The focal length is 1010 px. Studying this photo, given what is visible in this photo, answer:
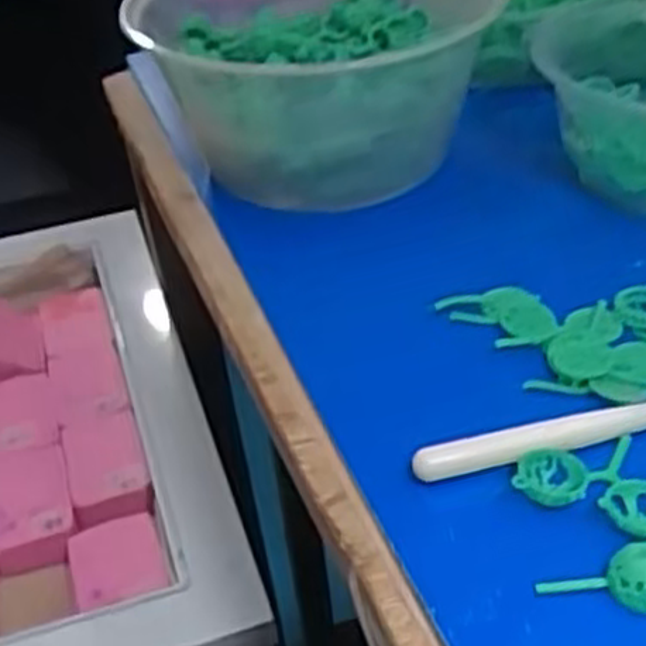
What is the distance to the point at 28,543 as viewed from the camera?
21.47 inches

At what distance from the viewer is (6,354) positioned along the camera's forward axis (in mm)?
662

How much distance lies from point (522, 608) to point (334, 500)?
0.07 metres

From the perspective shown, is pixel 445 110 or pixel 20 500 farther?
pixel 20 500

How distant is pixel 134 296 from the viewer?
78.1 centimetres

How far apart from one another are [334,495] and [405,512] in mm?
23

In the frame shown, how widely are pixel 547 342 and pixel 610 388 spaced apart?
0.096 ft

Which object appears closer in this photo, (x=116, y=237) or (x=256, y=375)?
(x=256, y=375)

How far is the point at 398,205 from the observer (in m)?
0.47

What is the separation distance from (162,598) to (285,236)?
18.3 cm

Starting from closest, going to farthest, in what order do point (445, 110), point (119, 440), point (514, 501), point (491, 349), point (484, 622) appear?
point (484, 622)
point (514, 501)
point (491, 349)
point (445, 110)
point (119, 440)

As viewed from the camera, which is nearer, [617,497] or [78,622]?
[617,497]

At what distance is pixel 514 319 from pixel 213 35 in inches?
8.33

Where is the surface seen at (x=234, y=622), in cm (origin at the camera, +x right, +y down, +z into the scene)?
(-4.1, 14.0, 46.7)

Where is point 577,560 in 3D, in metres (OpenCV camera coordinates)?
(0.073, 0.068, 0.283)

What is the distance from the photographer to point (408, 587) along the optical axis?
0.29 meters

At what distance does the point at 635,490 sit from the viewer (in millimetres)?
300

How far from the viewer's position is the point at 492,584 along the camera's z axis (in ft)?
0.92

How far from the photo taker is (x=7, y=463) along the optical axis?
595 millimetres

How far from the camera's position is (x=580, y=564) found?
0.28 metres

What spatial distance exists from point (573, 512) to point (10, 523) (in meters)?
0.36

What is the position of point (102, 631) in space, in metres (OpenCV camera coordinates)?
(-0.103, 0.145, 0.471)

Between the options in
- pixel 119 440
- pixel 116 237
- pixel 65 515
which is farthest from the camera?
pixel 116 237
